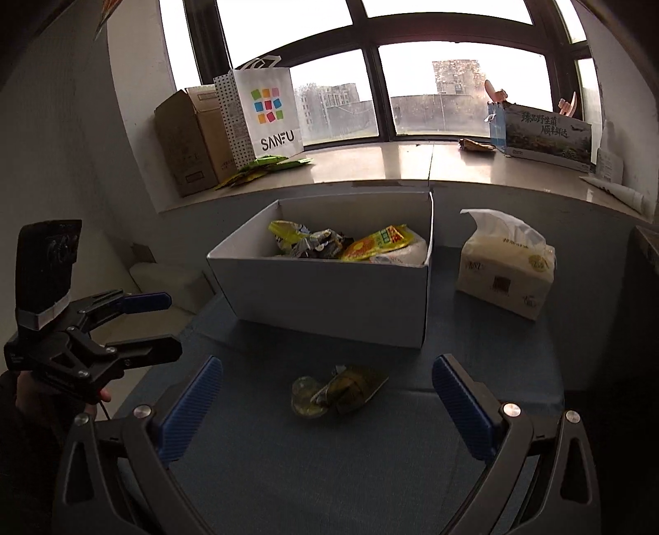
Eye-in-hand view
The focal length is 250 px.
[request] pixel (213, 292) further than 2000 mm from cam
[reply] No
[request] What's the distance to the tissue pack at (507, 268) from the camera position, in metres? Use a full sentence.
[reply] The distance from the camera to the tissue pack at (507, 268) is 0.258 m.
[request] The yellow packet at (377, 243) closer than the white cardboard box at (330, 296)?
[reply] No
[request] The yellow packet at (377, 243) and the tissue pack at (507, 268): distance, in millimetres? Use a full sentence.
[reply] From the yellow packet at (377, 243) to the tissue pack at (507, 268) it is 181 mm.
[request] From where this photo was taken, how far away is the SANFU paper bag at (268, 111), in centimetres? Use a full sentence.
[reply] The depth of the SANFU paper bag at (268, 111) is 76.2 cm.
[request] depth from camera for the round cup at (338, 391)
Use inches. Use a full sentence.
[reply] The depth of the round cup at (338, 391) is 9.0 in.
